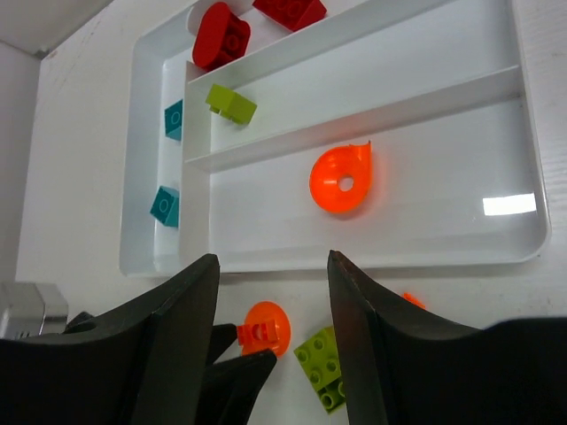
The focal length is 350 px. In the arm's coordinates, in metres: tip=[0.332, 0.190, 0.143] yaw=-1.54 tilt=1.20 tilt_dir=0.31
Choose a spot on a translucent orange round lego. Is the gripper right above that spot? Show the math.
Translucent orange round lego: at (341, 164)
Going straight down, the gripper lands at: (375, 274)
Gap right in the picture ≈ -0.012 m
Gap up in the picture ≈ 0.077 m
Picture right, in the arm's axes = (cos(yaw), sin(yaw)) = (cos(-1.54), sin(-1.54)) = (0.031, -1.000)
Picture up, in the arm's axes = (-sin(yaw), cos(yaw)) = (1.000, 0.031)
Move = gap right × picture right + gap up × picture up = -0.012 × (0.031, -1.000) + 0.077 × (1.000, 0.031) = (0.077, 0.014) m
New position = tip + move = (0.332, 0.190) + (0.077, 0.014) = (0.409, 0.204) m
Distance to move = √(0.077² + 0.014²) = 0.078 m
Lined up (within 0.02 m)? 0.078 ≥ 0.02, so no
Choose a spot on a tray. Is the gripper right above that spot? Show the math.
Tray: at (420, 79)
Going straight down, the gripper lands at: (375, 274)
Gap right in the picture ≈ 0.045 m
Gap up in the picture ≈ 0.131 m
Picture right, in the arm's axes = (cos(yaw), sin(yaw)) = (cos(-1.54), sin(-1.54)) = (0.031, -1.000)
Picture up, in the arm's axes = (-sin(yaw), cos(yaw)) = (1.000, 0.031)
Move = gap right × picture right + gap up × picture up = 0.045 × (0.031, -1.000) + 0.131 × (1.000, 0.031) = (0.132, -0.041) m
New position = tip + move = (0.332, 0.190) + (0.132, -0.041) = (0.464, 0.149) m
Distance to move = √(0.132² + (-0.041)²) = 0.138 m
Lined up (within 0.02 m)? 0.138 ≥ 0.02, so no
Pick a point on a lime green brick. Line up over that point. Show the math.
Lime green brick: at (233, 106)
Going straight down, the gripper lands at: (375, 274)
Gap right in the picture ≈ -0.103 m
Gap up in the picture ≈ 0.147 m
Picture right, in the arm's axes = (cos(yaw), sin(yaw)) = (cos(-1.54), sin(-1.54)) = (0.031, -1.000)
Picture up, in the arm's axes = (-sin(yaw), cos(yaw)) = (1.000, 0.031)
Move = gap right × picture right + gap up × picture up = -0.103 × (0.031, -1.000) + 0.147 × (1.000, 0.031) = (0.144, 0.108) m
New position = tip + move = (0.332, 0.190) + (0.144, 0.108) = (0.476, 0.298) m
Distance to move = √(0.144² + 0.108²) = 0.180 m
Lined up to begin with (within 0.02 m)? 0.180 ≥ 0.02, so no
